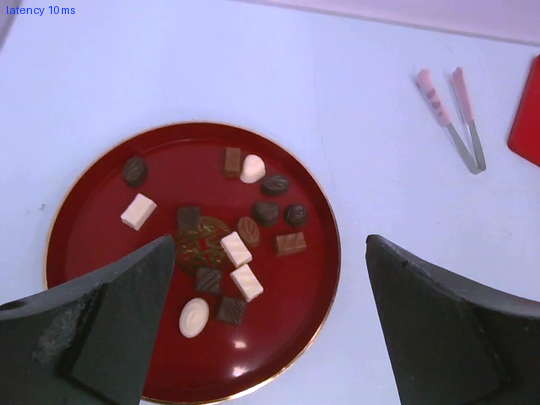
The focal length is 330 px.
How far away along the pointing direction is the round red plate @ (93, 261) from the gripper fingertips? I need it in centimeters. 9 centimetres
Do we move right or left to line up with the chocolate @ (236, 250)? left
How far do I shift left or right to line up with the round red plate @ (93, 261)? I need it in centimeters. 18 centimetres left
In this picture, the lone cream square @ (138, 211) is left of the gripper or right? left
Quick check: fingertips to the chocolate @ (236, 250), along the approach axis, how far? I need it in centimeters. 11 centimetres
